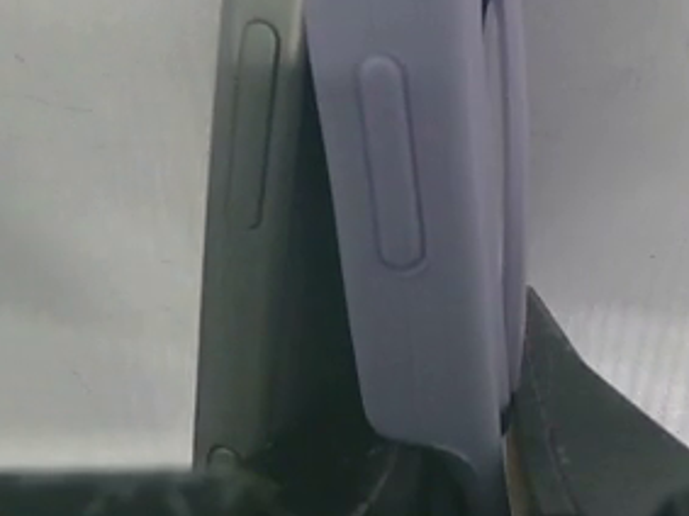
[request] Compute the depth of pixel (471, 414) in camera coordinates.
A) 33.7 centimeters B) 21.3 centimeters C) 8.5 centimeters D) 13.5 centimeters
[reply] C
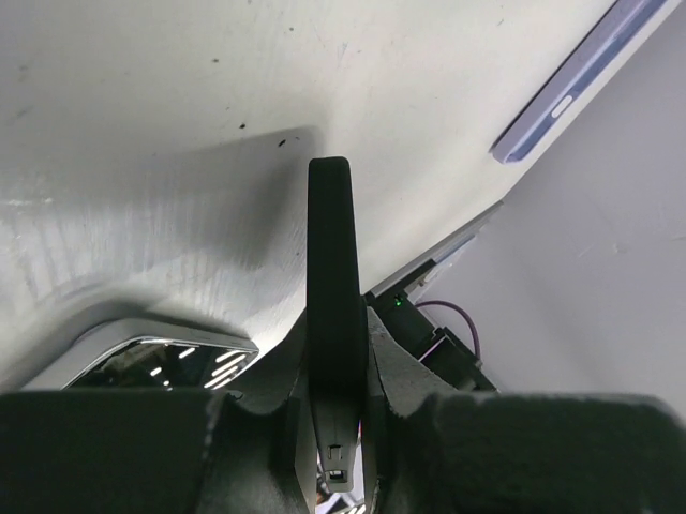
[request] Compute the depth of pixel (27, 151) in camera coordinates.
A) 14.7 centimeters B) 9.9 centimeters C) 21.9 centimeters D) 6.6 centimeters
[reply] D
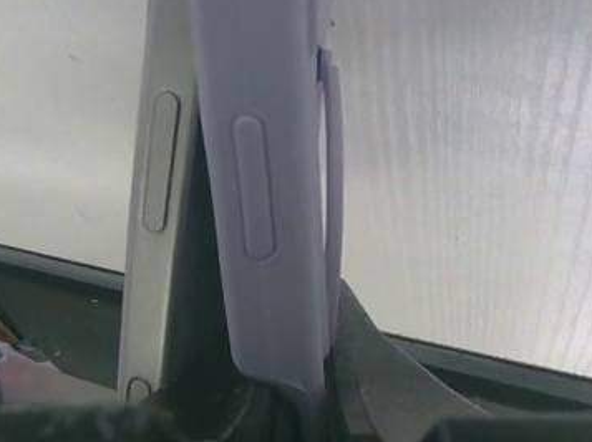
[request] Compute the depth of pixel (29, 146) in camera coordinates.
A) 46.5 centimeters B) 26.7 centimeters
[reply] B
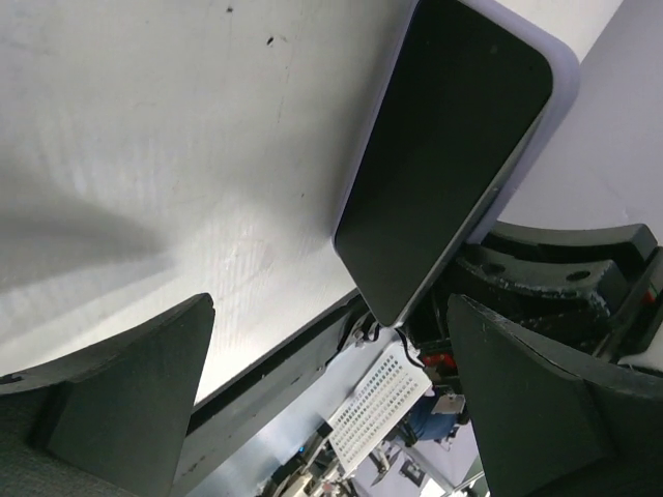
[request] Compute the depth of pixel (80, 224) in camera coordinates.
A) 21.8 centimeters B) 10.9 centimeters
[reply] B
